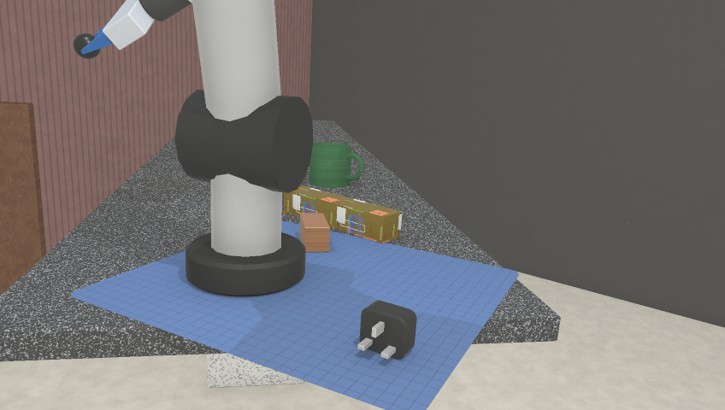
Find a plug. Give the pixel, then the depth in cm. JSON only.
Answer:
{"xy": [387, 330], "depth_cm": 45.5}

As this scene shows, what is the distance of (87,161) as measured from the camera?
9.296 feet

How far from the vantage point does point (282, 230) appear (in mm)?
785

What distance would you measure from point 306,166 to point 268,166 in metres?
0.081

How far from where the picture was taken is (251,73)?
1.695ft

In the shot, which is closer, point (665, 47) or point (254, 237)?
point (254, 237)

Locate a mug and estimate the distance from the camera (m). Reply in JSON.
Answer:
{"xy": [333, 165], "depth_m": 1.061}

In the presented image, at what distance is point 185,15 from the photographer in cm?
312.7

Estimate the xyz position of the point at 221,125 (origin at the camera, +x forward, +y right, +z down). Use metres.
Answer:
(0.534, -0.138, -0.078)

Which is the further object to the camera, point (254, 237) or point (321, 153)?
point (321, 153)

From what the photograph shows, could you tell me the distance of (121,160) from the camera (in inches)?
117.54

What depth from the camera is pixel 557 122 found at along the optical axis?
306.4 cm

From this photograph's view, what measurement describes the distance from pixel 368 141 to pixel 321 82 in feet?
1.925

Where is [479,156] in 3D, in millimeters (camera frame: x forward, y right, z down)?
(3376, 717, -297)

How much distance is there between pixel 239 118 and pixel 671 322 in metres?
2.881

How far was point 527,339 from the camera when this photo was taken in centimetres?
56.1

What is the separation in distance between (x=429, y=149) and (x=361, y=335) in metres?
3.168

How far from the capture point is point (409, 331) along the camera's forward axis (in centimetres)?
45.4

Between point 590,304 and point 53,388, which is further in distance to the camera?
point 590,304
